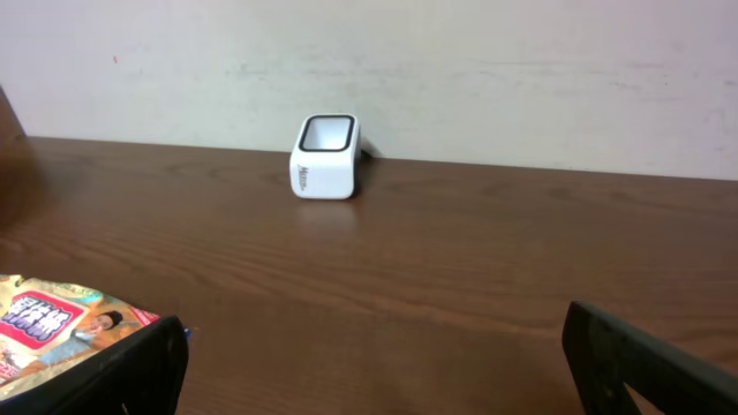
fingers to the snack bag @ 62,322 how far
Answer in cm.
31.7 centimetres

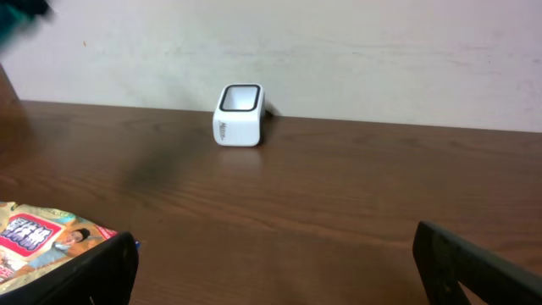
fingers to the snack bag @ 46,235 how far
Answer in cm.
31.8 centimetres

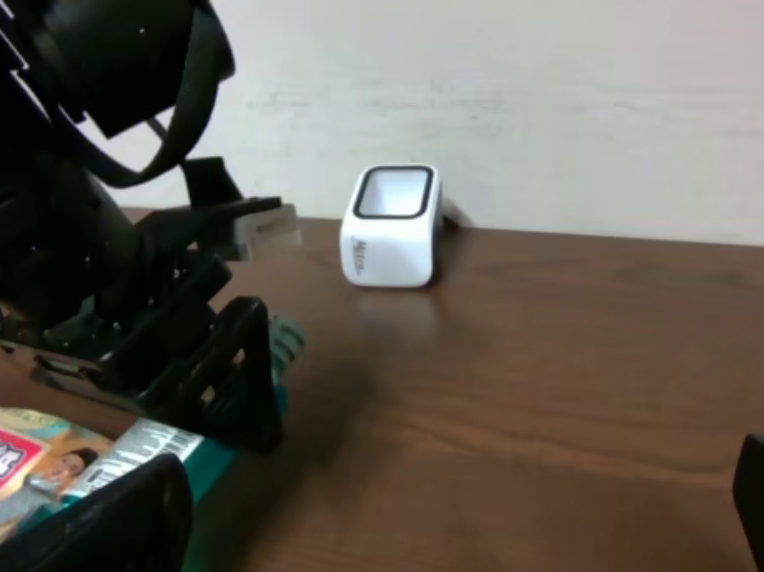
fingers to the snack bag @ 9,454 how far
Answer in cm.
32.4 centimetres

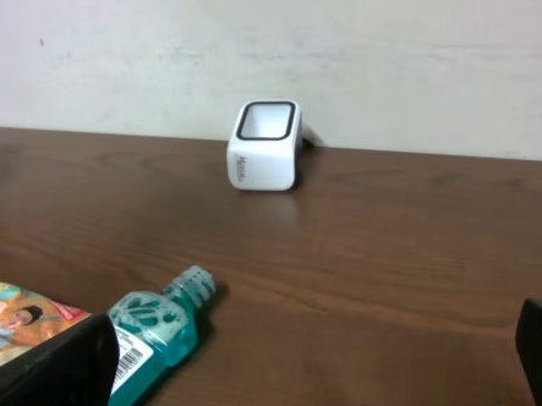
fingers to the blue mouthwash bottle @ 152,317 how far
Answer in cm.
22.4 centimetres

